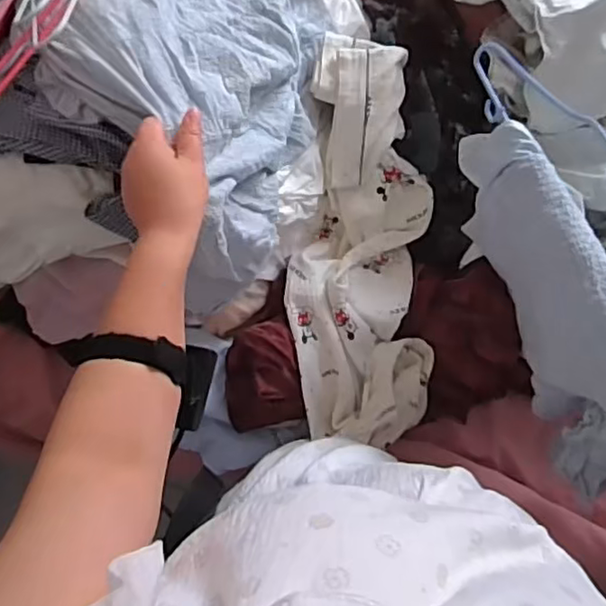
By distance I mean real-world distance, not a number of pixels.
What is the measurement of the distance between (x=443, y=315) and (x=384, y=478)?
1.386 feet

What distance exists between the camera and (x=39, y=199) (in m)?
0.693

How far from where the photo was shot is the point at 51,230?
2.373ft

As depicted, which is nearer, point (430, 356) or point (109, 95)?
point (109, 95)

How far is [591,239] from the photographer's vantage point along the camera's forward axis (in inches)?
24.25

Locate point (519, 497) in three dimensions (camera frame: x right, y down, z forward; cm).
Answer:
(30.3, 27.2, 88.4)

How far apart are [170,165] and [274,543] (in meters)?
0.326

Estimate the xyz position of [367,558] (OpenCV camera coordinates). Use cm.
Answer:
(3.1, 12.4, 30.7)

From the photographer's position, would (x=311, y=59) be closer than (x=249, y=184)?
No

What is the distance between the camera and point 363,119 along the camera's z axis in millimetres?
816

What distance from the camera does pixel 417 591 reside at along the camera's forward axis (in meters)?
0.310

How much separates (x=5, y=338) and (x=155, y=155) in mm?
472

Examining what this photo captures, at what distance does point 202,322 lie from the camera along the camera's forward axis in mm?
834

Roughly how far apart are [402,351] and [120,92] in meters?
0.482

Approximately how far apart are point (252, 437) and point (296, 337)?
0.154 m

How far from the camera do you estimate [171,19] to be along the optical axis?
640 mm

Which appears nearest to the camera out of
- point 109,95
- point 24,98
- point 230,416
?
point 109,95

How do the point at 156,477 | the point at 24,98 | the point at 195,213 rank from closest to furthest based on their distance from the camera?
the point at 156,477, the point at 195,213, the point at 24,98

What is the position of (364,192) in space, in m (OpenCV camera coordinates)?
(0.083, -0.149, 0.852)

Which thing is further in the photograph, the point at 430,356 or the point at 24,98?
the point at 430,356

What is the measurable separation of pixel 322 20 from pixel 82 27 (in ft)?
1.183

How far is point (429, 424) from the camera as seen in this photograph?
2.918 feet

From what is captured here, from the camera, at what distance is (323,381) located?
0.811 metres
